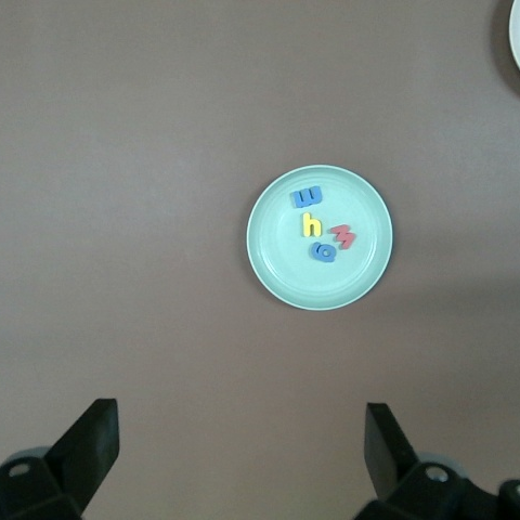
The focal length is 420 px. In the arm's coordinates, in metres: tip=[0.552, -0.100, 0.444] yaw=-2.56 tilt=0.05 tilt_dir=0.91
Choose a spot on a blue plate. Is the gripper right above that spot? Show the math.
Blue plate: at (320, 232)
Spot straight below the gripper: (275, 276)
Offset right in the image ≈ 0.065 m
Offset up in the image ≈ 0.062 m
Image right, in the arm's axes = (cos(yaw), sin(yaw)) = (cos(-2.56), sin(-2.56)) = (-0.836, -0.549)
Image up, in the arm's axes = (-sin(yaw), cos(yaw)) = (0.549, -0.836)
Move = offset right * image right + offset up * image up = 0.065 * (-0.836, -0.549) + 0.062 * (0.549, -0.836) = (-0.020, -0.088) m
Target = tip + move = (0.552, -0.100) + (-0.020, -0.088) = (0.532, -0.188) m
Distance to move = sqrt((-0.020)^2 + (-0.088)^2) = 0.090 m
Lined up (within 0.02 m)? 0.090 >= 0.02, so no
